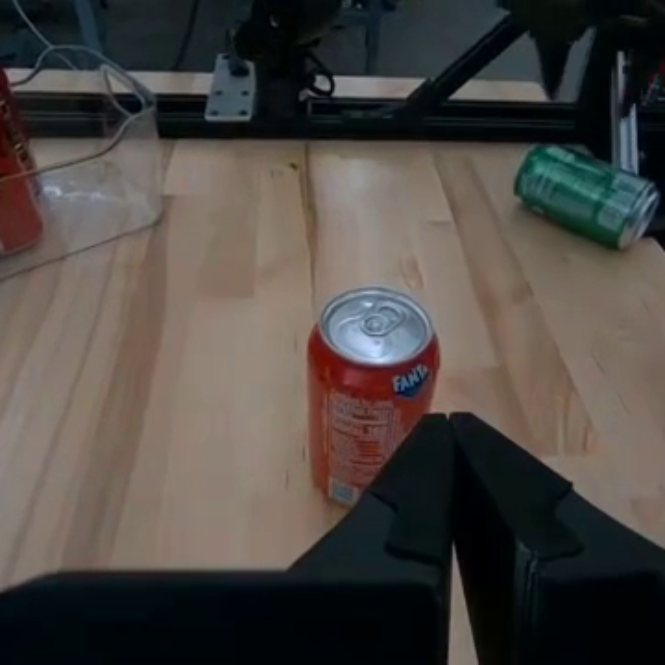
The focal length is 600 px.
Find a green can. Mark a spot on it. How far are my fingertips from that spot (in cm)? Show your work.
Where the fingertips would meet: pixel (442, 442), depth ≈ 11.0 cm
Green can: pixel (597, 200), depth ≈ 54.7 cm
Forward = object depth - fingertip depth = 54.7 - 11.0 = 43.7 cm
Right of the fingertips ≈ 18.3 cm
Down from the fingertips ≈ -14.5 cm
Straight-line distance = √(forward² + right² + down²) = √(43.7² + 18.3² + (-14.5)²) = 49.5 cm
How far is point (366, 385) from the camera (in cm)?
26.2
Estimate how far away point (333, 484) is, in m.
0.326
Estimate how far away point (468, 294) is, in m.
0.501
